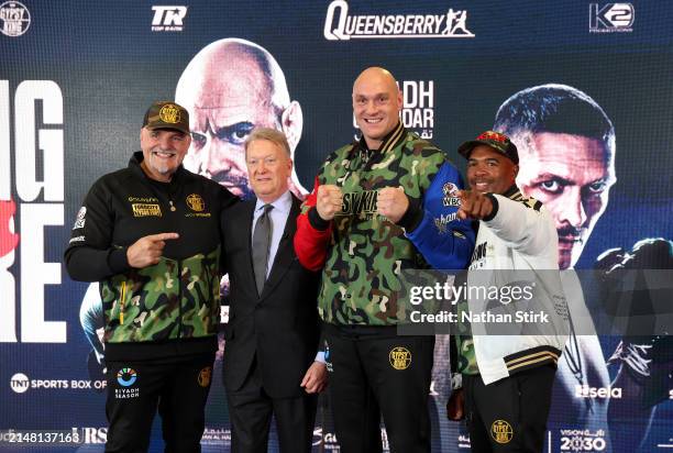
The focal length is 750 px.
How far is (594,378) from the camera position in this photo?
136 inches

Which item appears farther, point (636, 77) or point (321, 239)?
point (636, 77)

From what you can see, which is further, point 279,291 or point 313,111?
point 313,111

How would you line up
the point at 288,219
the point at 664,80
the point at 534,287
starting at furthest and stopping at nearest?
the point at 664,80 → the point at 288,219 → the point at 534,287

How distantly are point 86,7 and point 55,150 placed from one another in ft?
2.30

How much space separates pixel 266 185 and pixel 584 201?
5.31 feet

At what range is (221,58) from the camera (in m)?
3.58

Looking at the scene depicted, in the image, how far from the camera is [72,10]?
361cm

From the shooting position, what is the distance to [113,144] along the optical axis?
363 cm

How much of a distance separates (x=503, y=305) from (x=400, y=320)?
1.05 feet

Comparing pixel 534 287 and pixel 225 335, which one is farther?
pixel 225 335

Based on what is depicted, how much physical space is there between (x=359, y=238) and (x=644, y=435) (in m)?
1.92

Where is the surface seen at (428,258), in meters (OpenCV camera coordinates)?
(0.28, 0.10, 2.29)

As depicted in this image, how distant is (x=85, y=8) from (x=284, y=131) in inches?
44.3

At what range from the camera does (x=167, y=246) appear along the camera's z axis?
262cm

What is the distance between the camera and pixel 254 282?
261cm

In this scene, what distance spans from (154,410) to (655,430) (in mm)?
2255

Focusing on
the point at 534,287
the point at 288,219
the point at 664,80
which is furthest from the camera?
the point at 664,80

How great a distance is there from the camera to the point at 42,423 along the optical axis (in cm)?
365

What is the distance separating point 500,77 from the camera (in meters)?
3.50

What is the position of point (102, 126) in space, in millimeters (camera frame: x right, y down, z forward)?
(-1125, -479, 3631)

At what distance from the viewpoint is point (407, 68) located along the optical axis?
3.52 meters

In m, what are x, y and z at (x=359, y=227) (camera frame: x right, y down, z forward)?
(0.07, 0.00, 2.43)
